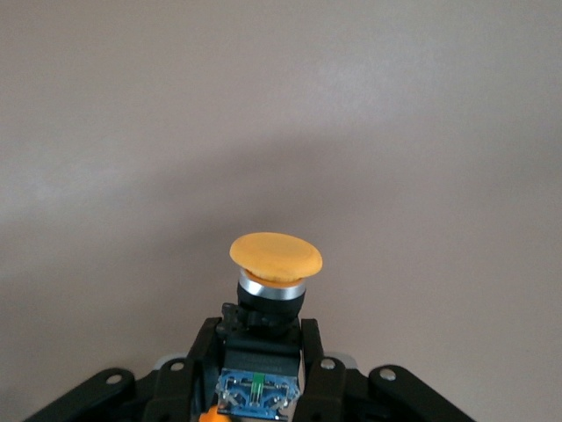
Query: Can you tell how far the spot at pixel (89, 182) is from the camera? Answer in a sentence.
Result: The z-distance from the camera to the spot at pixel (89, 182) is 42.5cm.
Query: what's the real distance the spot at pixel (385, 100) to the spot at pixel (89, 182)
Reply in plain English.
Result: Straight-line distance, the spot at pixel (385, 100) to the spot at pixel (89, 182): 37.1cm.
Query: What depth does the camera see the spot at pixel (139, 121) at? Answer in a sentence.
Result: The spot at pixel (139, 121) is at a depth of 40.1cm.
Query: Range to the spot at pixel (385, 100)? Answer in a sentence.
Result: Relative to the camera, the spot at pixel (385, 100) sits at a depth of 37.2cm.
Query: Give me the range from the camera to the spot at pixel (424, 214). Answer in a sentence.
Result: The spot at pixel (424, 214) sits 40.0cm from the camera.
